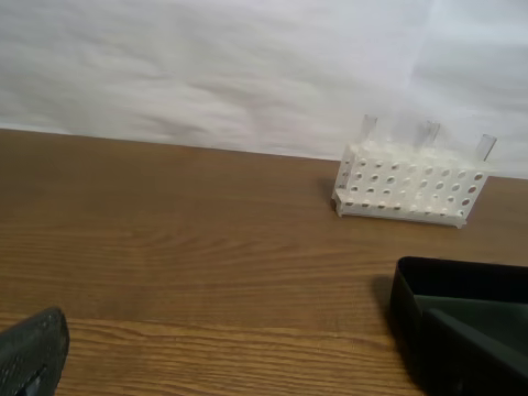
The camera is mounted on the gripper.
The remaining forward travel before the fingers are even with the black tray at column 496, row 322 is 0.189 metres.
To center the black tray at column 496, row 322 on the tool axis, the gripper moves 0.243 metres to the right and 0.184 metres down.
